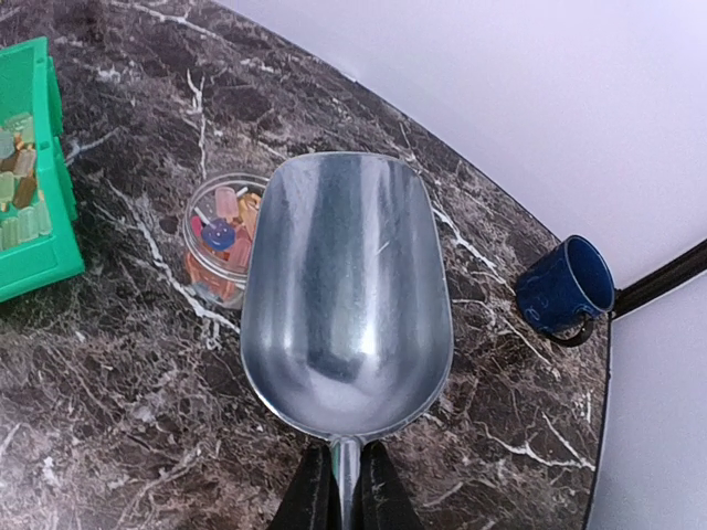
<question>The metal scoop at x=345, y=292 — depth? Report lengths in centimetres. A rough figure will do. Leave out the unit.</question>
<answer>10</answer>
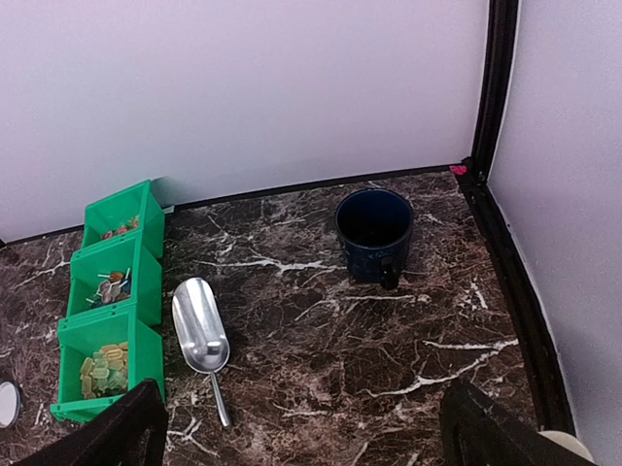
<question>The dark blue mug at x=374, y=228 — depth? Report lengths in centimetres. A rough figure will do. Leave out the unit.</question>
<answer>43</answer>
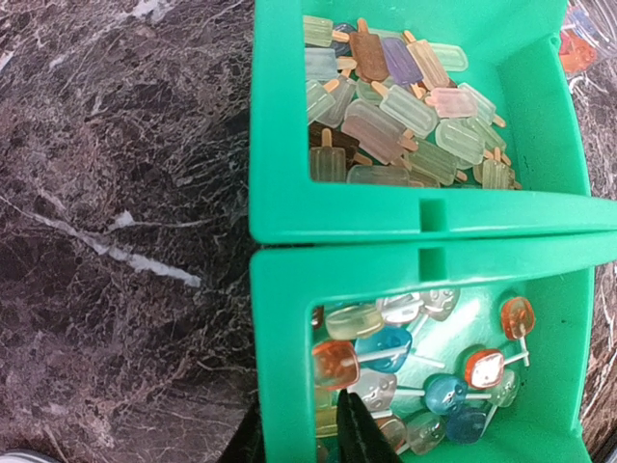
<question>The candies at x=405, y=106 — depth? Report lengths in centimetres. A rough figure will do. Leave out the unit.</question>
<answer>14</answer>
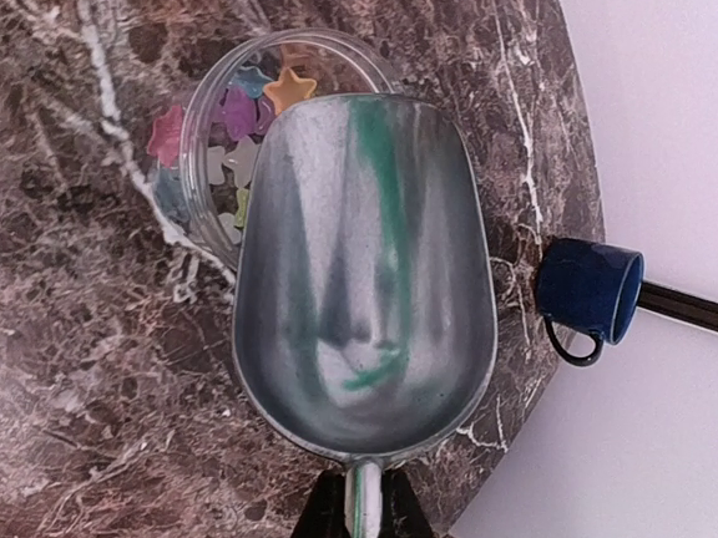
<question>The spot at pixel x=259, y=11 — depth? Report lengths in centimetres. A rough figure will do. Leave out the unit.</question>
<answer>16</answer>
